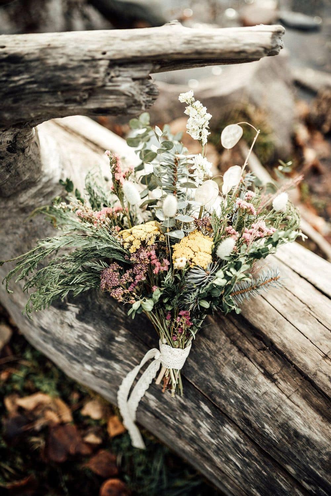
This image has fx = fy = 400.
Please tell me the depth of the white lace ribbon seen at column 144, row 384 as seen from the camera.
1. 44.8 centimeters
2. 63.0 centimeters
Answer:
2. 63.0 centimeters
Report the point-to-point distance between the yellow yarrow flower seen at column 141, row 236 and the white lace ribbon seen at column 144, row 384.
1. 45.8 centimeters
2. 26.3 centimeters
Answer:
2. 26.3 centimeters
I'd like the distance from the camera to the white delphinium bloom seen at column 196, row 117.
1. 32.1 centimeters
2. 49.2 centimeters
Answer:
2. 49.2 centimeters
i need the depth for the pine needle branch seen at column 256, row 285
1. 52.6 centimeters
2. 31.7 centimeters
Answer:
1. 52.6 centimeters
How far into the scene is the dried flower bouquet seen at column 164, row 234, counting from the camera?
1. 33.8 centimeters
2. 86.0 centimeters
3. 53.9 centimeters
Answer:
3. 53.9 centimeters
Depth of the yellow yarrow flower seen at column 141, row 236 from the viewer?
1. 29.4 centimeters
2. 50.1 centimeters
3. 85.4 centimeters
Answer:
2. 50.1 centimeters
